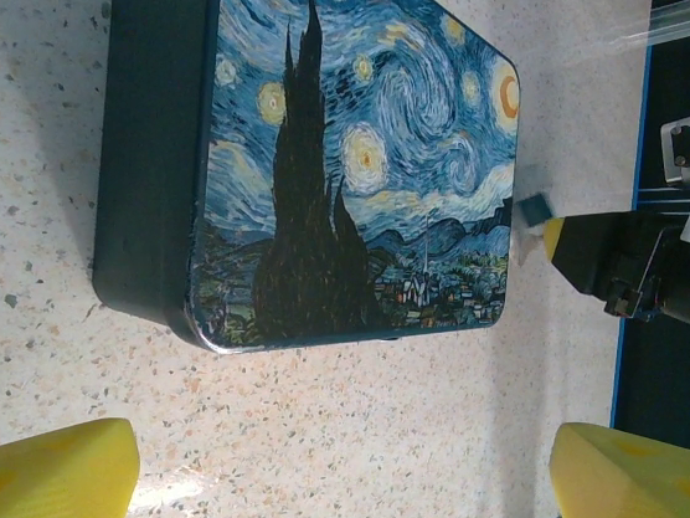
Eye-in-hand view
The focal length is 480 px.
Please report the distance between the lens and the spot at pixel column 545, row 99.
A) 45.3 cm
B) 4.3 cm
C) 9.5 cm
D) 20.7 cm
A
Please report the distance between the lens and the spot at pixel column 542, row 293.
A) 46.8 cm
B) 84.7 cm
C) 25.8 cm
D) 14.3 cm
A
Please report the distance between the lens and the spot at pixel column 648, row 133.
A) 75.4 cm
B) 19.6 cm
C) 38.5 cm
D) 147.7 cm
A
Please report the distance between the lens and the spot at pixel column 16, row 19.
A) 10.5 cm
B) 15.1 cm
B
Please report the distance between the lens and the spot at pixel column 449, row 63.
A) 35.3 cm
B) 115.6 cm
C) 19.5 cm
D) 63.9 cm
C
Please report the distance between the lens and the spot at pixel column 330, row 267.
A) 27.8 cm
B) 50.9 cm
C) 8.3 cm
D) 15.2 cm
D
